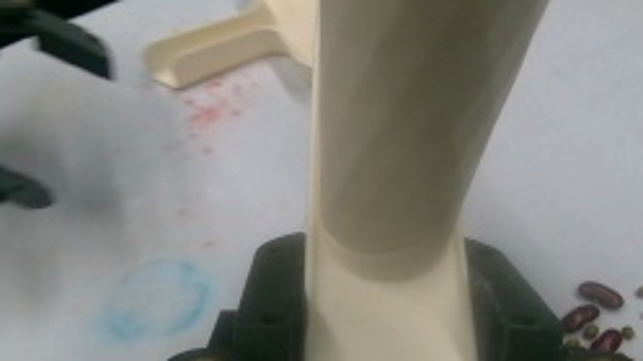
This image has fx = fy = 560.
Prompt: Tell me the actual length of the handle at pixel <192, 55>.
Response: 3.2 in

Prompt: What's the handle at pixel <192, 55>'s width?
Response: 1.1 in

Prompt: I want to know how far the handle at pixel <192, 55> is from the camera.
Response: 13.6 in

